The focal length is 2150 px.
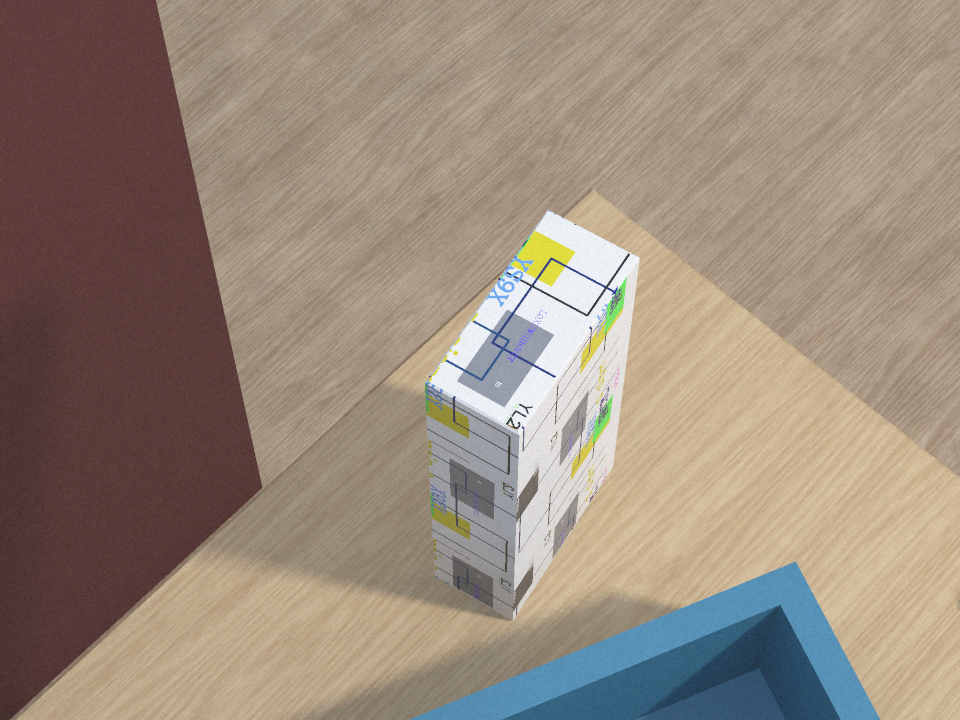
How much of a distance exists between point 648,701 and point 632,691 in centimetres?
2.4

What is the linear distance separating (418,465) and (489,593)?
2.96 inches

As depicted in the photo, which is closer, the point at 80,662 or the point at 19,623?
the point at 80,662

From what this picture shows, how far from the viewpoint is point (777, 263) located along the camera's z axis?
6.599ft

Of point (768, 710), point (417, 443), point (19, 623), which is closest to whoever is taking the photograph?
point (768, 710)

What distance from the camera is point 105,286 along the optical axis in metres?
1.457

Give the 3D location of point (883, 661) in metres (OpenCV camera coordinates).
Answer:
(0.168, 0.126, 0.896)

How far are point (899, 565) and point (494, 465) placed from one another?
0.744ft

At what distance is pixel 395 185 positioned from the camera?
6.732ft

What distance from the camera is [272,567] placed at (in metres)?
0.916

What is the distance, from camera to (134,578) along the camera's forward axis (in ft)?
5.957

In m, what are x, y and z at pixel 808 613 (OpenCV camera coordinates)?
(0.126, 0.097, 0.826)

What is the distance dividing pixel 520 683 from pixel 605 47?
1.387 meters

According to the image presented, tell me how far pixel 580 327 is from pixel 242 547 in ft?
0.747

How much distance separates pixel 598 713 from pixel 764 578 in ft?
0.283

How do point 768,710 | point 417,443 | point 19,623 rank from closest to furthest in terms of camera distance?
1. point 768,710
2. point 417,443
3. point 19,623

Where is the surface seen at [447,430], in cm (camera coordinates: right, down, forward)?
(-1.2, 2.5, 77.7)

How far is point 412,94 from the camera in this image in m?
2.101

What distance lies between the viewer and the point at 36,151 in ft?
4.224

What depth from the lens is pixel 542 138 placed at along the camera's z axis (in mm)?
2077

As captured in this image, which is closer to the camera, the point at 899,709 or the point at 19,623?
the point at 899,709

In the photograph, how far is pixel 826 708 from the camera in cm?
81.9
